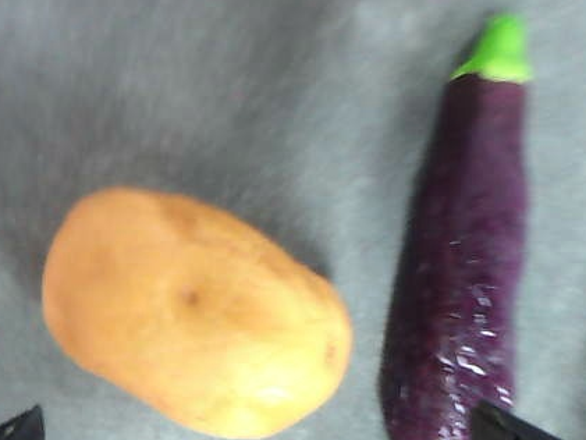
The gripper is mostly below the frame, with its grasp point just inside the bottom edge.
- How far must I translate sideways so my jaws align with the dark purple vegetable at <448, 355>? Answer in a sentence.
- The lateral move that lines the hand up with the dark purple vegetable at <448, 355> is 2.4 inches right.
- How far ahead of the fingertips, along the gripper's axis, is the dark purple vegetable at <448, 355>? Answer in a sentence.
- Projected onto the approach axis, the distance from the fingertips to the dark purple vegetable at <448, 355> comes to 2.8 inches.
